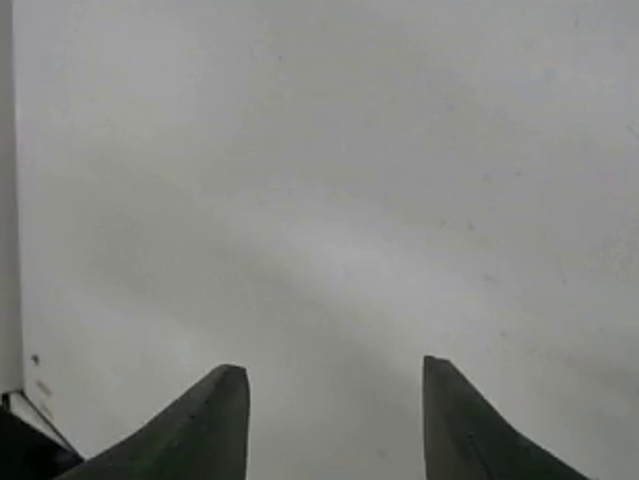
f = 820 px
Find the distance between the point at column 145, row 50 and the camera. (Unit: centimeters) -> It's roughly 46.8 centimeters from the lens.
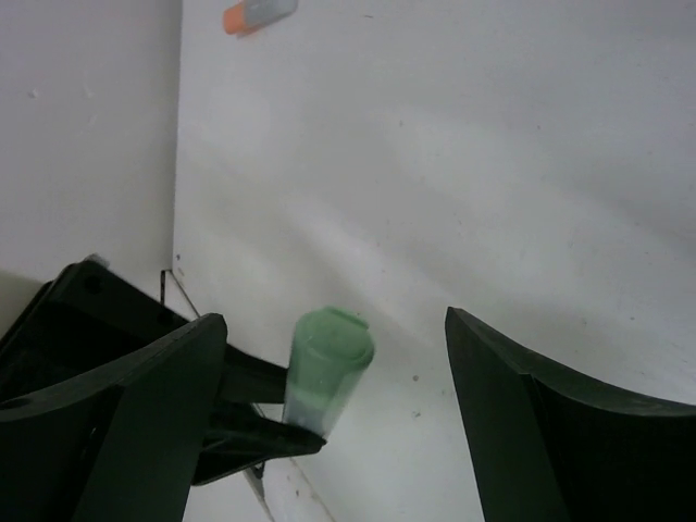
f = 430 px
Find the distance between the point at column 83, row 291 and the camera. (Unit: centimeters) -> It's roughly 17.5 centimeters from the lens.
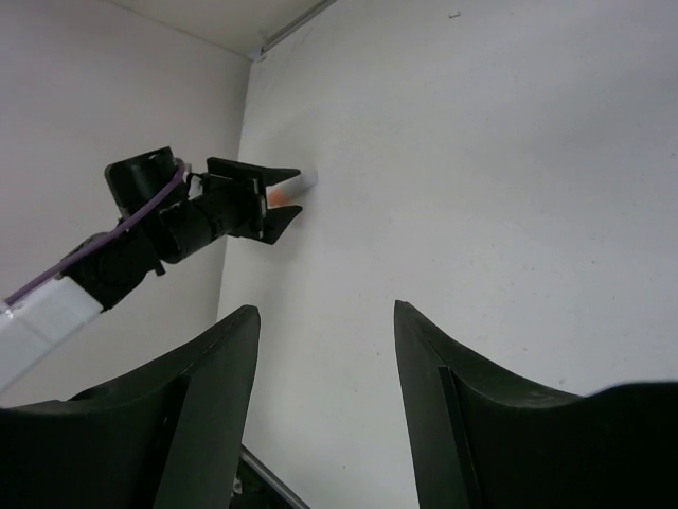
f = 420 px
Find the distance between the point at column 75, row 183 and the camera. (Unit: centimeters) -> It's roughly 70.9 centimeters from the lens.
